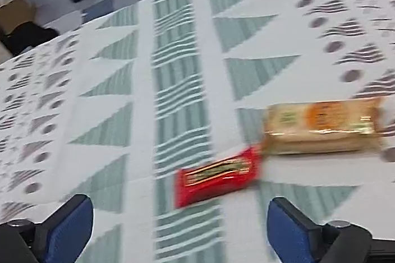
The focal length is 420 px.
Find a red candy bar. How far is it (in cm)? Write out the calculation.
Pixel: (218, 176)
Edges: (174, 191), (260, 163)
Span in the image = √((260 − 174)² + (191 − 163)²) = 90 px
True span ≈ 7.0 cm
Distance = focal length × true span ÷ span in the image = 420 × 7.0 ÷ 90 = 32.7 cm
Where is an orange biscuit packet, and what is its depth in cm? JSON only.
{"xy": [321, 126], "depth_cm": 29.3}
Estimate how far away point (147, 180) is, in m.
0.36
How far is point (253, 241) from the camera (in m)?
0.27
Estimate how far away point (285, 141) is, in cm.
30.6
